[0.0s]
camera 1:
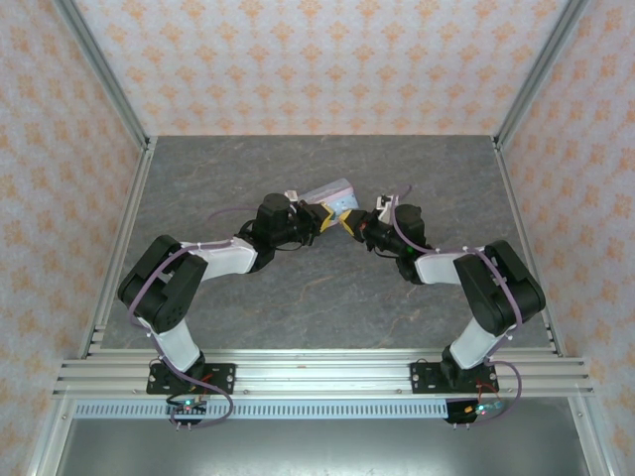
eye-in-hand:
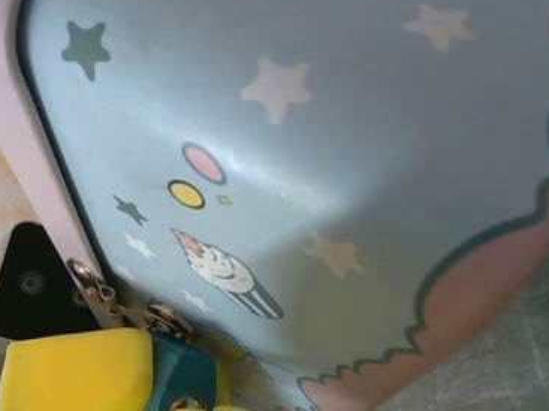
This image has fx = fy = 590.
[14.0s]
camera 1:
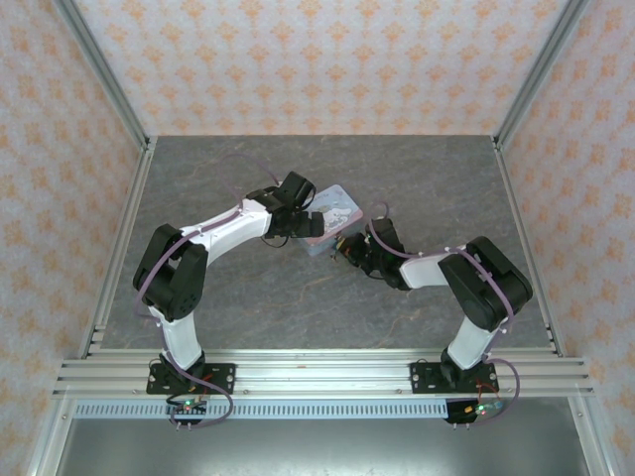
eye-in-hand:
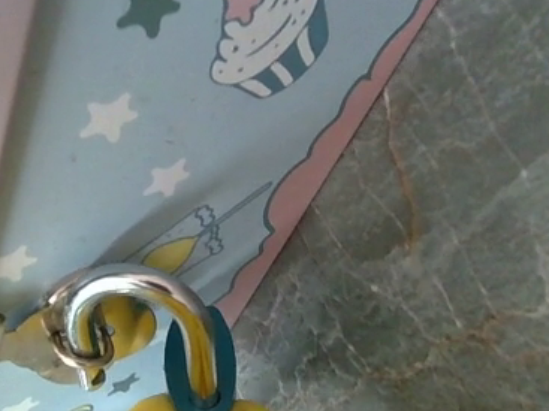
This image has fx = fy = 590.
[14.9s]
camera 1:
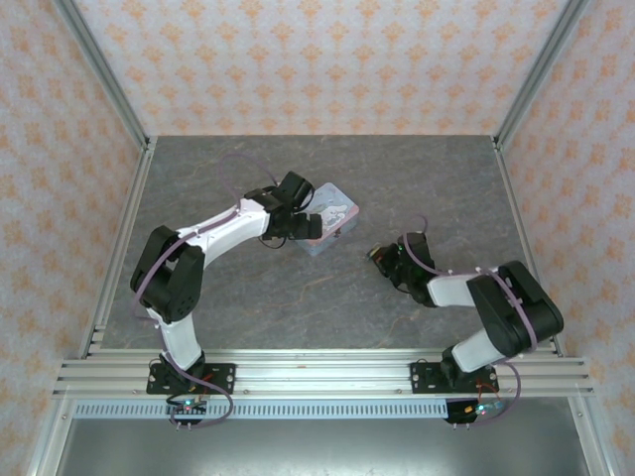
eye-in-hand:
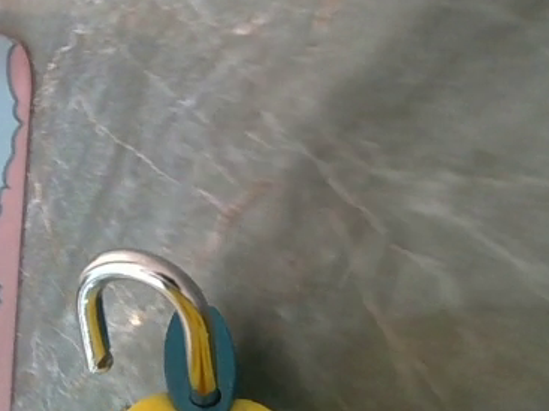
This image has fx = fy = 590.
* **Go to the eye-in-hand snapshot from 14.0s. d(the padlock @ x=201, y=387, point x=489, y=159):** 5.3 centimetres.
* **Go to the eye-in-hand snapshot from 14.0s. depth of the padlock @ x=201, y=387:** 8.7 centimetres.
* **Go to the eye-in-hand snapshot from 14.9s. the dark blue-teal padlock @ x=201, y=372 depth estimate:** 8.8 centimetres.
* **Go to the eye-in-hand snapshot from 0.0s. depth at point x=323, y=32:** 6.1 centimetres.
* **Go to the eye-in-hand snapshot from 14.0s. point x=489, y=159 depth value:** 8.4 centimetres.
